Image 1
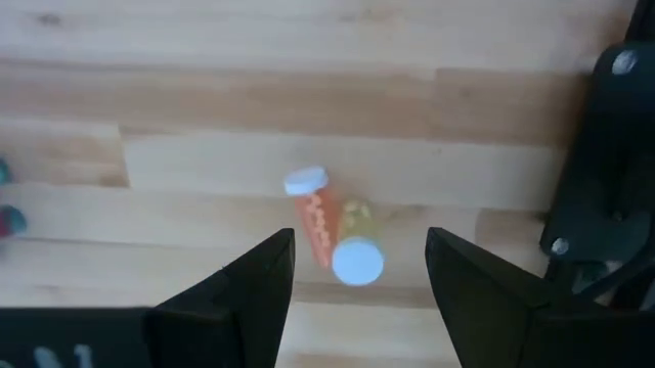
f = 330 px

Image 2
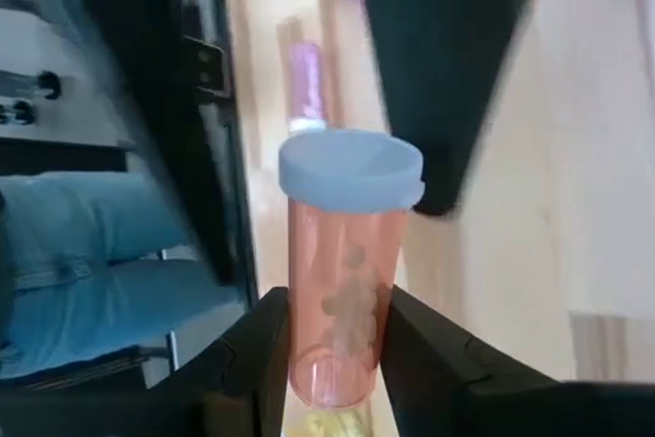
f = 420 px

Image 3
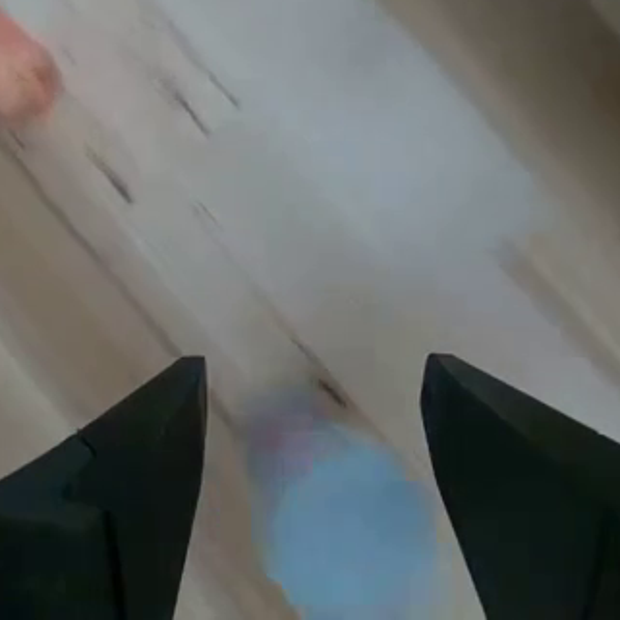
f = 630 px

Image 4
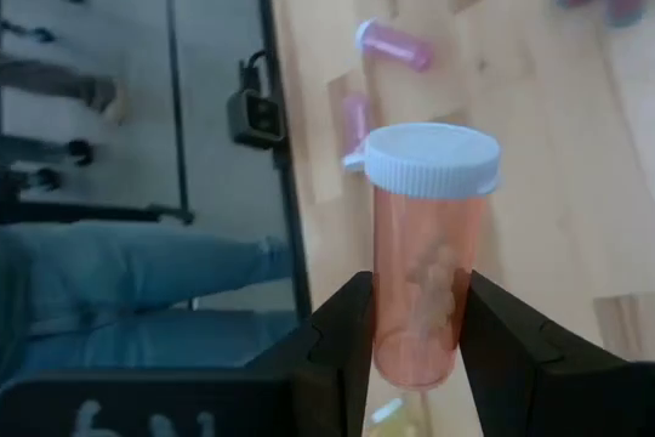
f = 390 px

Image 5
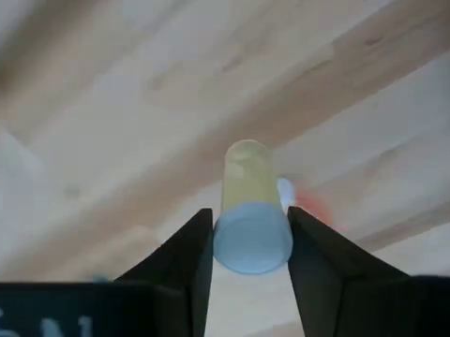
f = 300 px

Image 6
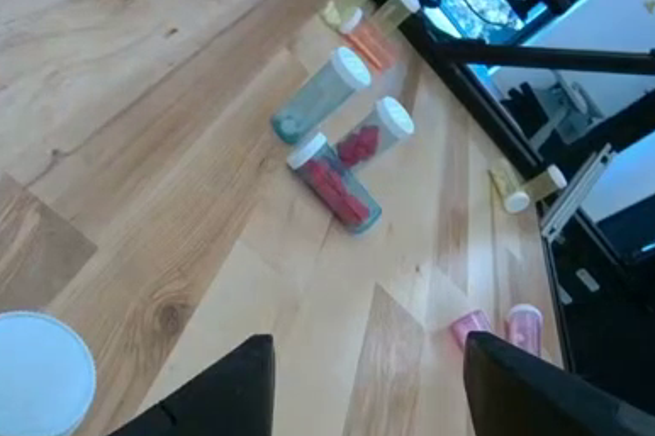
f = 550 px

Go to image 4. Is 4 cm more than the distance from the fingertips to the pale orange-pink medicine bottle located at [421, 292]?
Yes.
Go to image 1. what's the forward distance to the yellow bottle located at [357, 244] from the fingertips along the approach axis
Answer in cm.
5.0 cm in the pointing direction.
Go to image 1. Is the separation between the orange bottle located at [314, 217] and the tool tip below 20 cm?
Yes.
